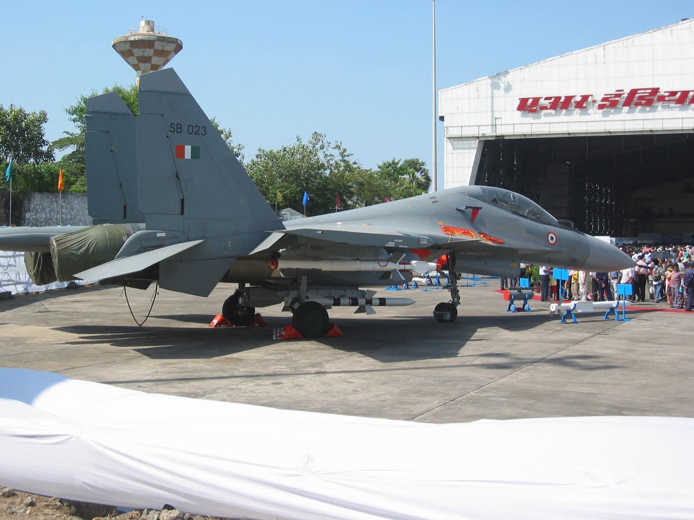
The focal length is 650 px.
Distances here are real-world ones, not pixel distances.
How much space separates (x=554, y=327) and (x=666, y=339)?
2.38m

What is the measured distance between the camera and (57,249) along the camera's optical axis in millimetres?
10945

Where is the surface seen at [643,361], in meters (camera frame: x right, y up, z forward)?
(4.62, -1.58, 10.23)

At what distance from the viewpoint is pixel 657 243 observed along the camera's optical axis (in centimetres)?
6406

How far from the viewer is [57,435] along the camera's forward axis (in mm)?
4227

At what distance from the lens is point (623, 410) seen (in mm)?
7016

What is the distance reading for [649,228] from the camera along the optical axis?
7288cm

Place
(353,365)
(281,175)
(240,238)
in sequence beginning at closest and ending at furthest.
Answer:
(353,365)
(240,238)
(281,175)

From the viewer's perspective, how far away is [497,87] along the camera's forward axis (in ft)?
124

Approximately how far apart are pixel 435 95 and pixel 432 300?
17.0 meters

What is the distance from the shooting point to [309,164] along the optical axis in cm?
4953

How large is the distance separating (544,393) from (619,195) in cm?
6820

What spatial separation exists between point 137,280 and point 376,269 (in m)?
4.53

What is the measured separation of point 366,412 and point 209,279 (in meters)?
5.27

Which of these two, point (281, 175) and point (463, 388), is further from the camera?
point (281, 175)

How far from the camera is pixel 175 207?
11.2m

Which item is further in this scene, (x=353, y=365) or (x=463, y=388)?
(x=353, y=365)

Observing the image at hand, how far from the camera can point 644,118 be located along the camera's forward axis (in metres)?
35.8

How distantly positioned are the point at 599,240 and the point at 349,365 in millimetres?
8751

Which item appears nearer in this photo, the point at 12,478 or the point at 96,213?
the point at 12,478

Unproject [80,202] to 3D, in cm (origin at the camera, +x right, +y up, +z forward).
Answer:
(-1557, 337, 3825)

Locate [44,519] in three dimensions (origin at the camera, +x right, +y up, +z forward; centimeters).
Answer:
(-198, -169, 428)

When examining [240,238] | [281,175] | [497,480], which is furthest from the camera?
[281,175]
